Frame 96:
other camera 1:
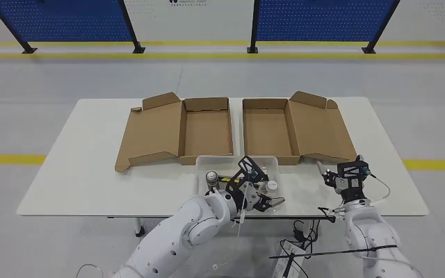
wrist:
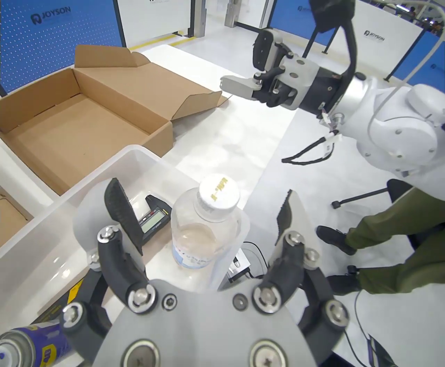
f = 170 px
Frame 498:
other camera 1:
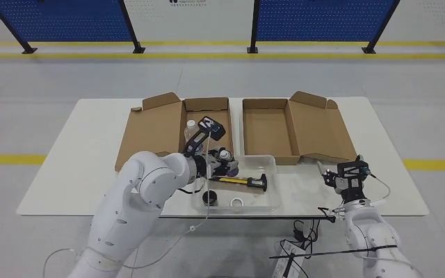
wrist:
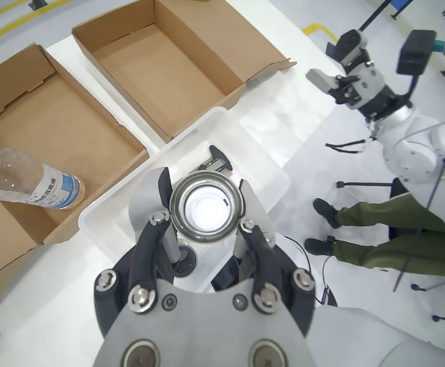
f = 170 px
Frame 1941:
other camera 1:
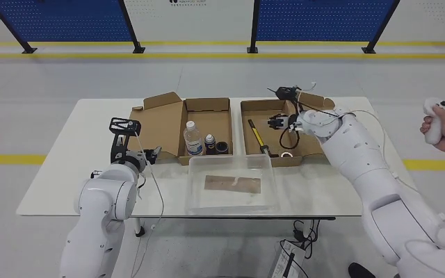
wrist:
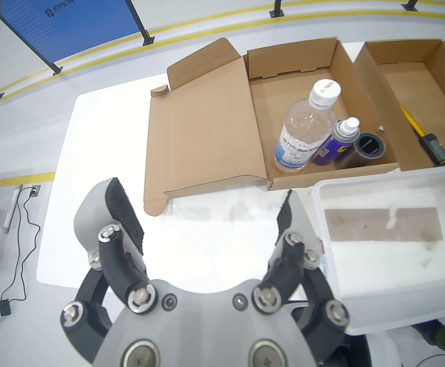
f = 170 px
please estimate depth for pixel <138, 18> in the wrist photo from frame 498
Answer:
about 0.377m
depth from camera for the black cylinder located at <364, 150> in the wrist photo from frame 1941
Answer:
about 0.276m
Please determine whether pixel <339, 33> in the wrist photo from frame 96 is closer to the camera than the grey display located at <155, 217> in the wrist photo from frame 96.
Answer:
nope
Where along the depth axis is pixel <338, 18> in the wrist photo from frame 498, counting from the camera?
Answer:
about 2.069m
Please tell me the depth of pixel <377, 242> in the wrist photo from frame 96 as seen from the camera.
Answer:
about 0.837m
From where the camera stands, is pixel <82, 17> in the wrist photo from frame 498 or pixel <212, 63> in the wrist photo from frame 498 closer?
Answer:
pixel <212, 63> in the wrist photo from frame 498
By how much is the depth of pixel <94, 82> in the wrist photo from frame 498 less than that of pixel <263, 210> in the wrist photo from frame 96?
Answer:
0.802m
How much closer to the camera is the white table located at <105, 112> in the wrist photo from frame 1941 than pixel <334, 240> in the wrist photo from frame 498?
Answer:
0.672m
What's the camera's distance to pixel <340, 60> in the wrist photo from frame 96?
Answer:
about 3.410m
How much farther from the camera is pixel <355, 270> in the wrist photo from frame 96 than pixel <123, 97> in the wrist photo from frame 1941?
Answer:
0.443m
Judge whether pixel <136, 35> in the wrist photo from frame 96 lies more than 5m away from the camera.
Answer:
nope
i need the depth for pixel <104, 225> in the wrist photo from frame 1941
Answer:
about 0.087m
